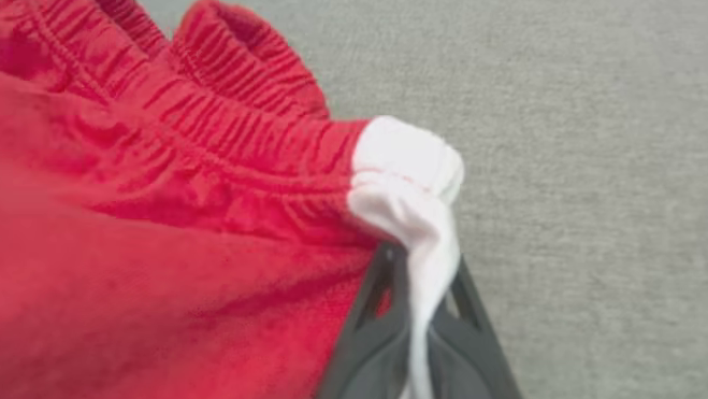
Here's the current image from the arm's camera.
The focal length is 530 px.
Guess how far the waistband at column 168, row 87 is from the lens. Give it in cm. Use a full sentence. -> The camera depth at the waistband at column 168, row 87 is 15.7cm.
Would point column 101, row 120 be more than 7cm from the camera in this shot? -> Yes
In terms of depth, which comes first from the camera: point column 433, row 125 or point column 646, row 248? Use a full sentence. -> Comparing point column 433, row 125 and point column 646, row 248, the smaller distance from the camera belongs to point column 646, row 248.
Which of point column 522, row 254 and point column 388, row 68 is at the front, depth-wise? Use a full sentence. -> Between point column 522, row 254 and point column 388, row 68, the one closer to the camera is point column 522, row 254.
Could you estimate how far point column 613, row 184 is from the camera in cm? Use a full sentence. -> Along the camera's viewing axis, point column 613, row 184 is 13.5cm out.
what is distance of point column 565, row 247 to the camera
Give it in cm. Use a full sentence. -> Point column 565, row 247 is at a depth of 12.3cm.
